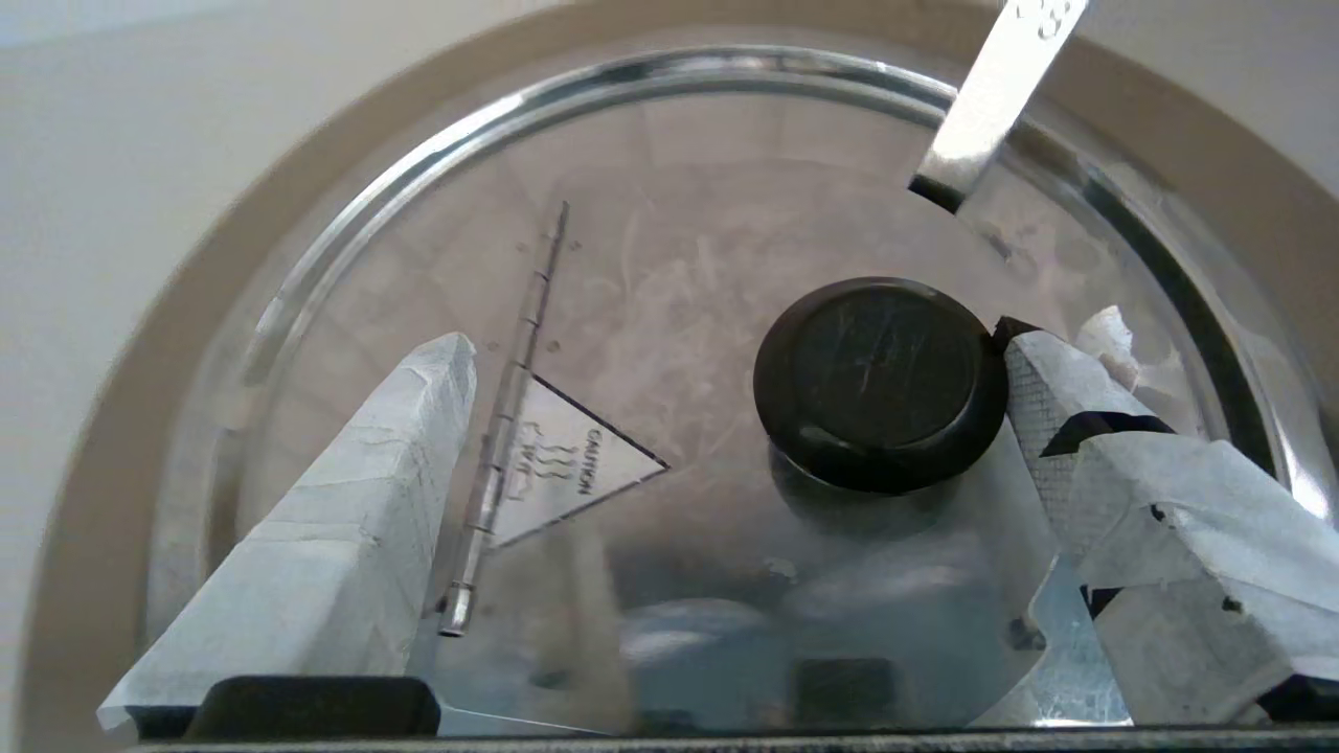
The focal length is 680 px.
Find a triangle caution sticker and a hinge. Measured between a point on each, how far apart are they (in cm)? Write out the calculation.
Triangle caution sticker: at (569, 472), depth ~ 15.0 cm
Hinge: at (504, 419), depth ~ 15.6 cm
Difference in the image plane ~ 2.0 cm
Depth difference = 15.6 - 15.0 = 0.6 cm
Distance = sqrt(difference in the image plane**2 + depth difference**2) = sqrt(2.0**2 + 0.6**2) = 2.1 cm
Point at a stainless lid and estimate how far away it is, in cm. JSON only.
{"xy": [671, 260], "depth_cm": 17.2}
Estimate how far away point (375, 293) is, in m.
0.177
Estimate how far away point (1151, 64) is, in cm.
20.0
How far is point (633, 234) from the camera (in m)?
0.177
